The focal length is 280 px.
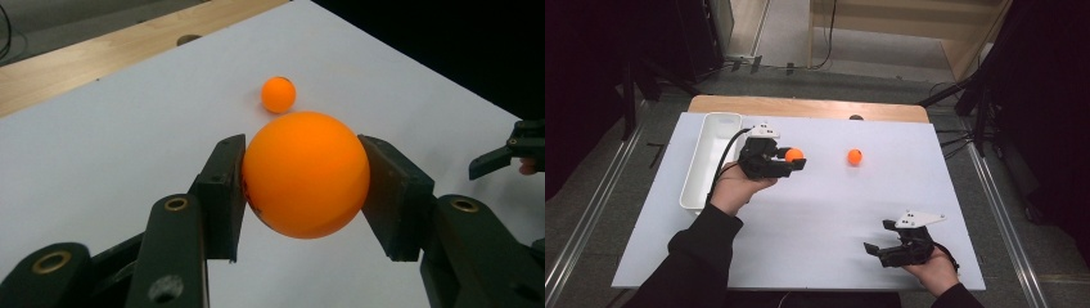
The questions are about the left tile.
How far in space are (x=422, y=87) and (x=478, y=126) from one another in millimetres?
93

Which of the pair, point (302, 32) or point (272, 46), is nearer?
point (272, 46)

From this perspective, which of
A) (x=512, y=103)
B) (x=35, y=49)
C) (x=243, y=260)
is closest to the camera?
(x=243, y=260)

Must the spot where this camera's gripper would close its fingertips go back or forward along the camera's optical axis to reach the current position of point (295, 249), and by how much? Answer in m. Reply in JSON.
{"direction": "forward", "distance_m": 0.127}

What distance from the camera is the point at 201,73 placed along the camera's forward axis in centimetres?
34.8

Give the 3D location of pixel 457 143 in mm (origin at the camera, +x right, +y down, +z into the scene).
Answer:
(241, -14, 359)

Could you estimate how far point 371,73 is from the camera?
41.5 centimetres

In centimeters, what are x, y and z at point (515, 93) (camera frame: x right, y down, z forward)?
(49.0, -12.3, 55.7)

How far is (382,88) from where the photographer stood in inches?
15.65

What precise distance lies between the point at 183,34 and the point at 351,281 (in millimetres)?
405

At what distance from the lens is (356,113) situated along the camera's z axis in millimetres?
357

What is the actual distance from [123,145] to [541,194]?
0.47 meters

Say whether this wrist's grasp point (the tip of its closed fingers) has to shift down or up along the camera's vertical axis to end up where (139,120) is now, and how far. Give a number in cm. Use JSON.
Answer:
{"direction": "up", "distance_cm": 3.8}

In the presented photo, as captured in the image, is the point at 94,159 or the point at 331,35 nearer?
the point at 94,159

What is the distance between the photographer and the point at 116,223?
225 mm

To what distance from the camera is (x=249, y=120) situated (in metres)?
0.32

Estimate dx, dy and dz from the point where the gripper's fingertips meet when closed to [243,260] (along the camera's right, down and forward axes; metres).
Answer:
(-0.033, 0.084, 0.114)

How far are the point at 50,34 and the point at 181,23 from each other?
139.3 centimetres

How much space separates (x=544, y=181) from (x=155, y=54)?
53.1 centimetres

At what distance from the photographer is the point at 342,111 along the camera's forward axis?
13.99 inches

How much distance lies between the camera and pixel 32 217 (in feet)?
0.71

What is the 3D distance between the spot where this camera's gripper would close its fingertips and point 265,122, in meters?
0.21

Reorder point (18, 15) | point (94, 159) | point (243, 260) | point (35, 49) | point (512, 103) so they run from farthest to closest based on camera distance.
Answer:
point (18, 15), point (35, 49), point (512, 103), point (94, 159), point (243, 260)

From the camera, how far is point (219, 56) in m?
0.37

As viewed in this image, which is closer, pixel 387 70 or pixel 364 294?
pixel 364 294

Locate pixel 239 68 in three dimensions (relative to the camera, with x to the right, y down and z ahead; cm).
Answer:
(-4.3, -11.3, 36.7)

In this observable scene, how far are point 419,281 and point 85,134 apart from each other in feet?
1.11
